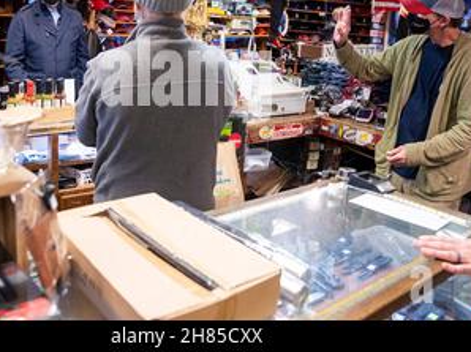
[request] What's the physical length of the cardboard box? Measure in centimetres. Use a full sentence.
[reply] The physical length of the cardboard box comes to roughly 48 cm.
[request] Given the glass display case and the baseball cap seen at [437, 2], return the one closer to the camera. Use a full sentence.
[reply] Of the baseball cap seen at [437, 2] and the glass display case, the one nearer the lens is the glass display case.
[request] how far between the baseball cap seen at [437, 2] and the glass display case seen at [359, 254]
Measure in centimetres. Use a full sentence.
[reply] The segment joining the baseball cap seen at [437, 2] and the glass display case seen at [359, 254] has a length of 137 cm.
